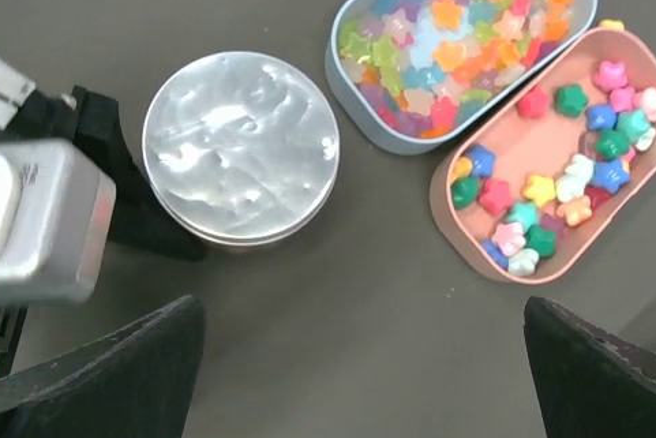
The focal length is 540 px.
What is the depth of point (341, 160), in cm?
34.7
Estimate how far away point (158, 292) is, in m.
0.31
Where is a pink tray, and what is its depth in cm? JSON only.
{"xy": [539, 146], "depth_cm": 37.7}
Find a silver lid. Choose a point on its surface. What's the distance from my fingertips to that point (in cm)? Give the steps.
Where the fingertips would meet: pixel (364, 309), depth ≈ 14.9 cm
Silver lid: pixel (239, 139), depth ≈ 23.2 cm
Forward = object depth - fingertip depth = 23.2 - 14.9 = 8.3 cm
Right of the fingertips ≈ -5.6 cm
Down from the fingertips ≈ -6.2 cm
Distance = √(forward² + right² + down²) = √(8.3² + (-5.6)² + (-6.2)²) = 11.8 cm
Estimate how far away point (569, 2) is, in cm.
37.4
